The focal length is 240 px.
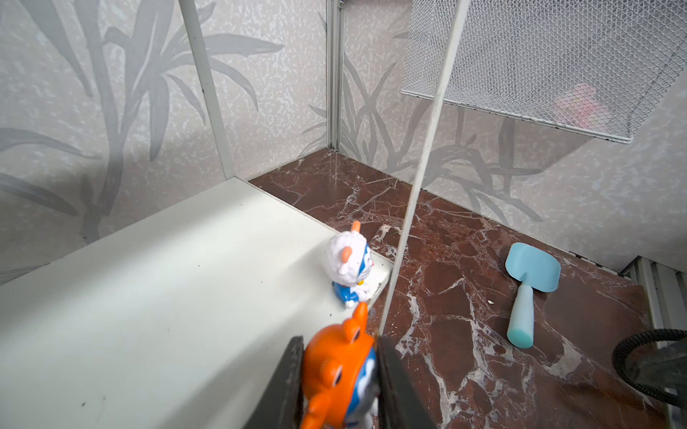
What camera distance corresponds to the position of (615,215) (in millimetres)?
429

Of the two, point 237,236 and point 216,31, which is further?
point 216,31

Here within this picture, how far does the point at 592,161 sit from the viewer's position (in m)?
0.422

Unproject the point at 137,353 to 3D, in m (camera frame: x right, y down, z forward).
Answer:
(-0.110, 0.070, 0.129)

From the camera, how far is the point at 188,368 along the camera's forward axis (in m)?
0.124

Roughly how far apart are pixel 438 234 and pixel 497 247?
10.3 cm

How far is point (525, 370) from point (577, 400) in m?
0.050

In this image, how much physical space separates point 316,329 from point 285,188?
17.66 inches

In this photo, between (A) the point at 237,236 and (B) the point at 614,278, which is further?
(B) the point at 614,278

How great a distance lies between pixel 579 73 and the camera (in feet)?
1.237

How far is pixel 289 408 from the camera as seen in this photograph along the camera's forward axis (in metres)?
0.059

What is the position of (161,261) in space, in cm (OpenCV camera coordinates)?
(-13.2, 3.3, 17.6)

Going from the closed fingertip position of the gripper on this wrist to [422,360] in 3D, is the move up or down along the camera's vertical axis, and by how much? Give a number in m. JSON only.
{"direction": "down", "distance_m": 0.113}

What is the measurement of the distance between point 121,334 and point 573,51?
61.6cm

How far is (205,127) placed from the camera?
0.501 meters

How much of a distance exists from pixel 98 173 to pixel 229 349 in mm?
456

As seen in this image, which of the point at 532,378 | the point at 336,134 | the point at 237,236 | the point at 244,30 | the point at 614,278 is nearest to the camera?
the point at 237,236

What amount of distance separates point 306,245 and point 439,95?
133 mm

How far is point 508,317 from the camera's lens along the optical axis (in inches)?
13.12

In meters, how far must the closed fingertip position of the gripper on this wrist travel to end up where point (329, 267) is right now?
0.046

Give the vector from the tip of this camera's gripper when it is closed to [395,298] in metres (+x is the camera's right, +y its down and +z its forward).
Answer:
(0.079, 0.065, 0.256)

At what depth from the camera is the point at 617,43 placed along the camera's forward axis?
339 millimetres

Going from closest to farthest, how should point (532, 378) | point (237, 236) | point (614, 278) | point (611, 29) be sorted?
1. point (237, 236)
2. point (532, 378)
3. point (611, 29)
4. point (614, 278)

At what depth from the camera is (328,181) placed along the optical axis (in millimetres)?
588

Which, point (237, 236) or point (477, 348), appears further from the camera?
point (477, 348)

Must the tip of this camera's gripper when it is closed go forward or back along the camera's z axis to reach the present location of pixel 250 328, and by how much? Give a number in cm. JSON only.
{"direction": "forward", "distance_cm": 4.7}

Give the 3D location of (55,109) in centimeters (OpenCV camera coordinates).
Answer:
(-40.6, -13.7, 34.1)
